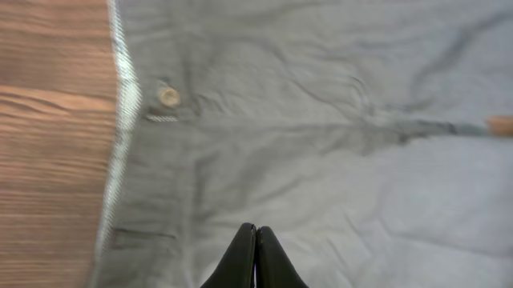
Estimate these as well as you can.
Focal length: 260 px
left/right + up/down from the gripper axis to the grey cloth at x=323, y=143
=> Right 2.6 in, down 1.5 in.
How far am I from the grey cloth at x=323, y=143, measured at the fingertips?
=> 6.9 in.
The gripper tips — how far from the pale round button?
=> 6.2 in.
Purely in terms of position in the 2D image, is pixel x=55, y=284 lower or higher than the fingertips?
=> Lower.
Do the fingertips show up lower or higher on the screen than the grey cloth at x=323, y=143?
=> Lower.
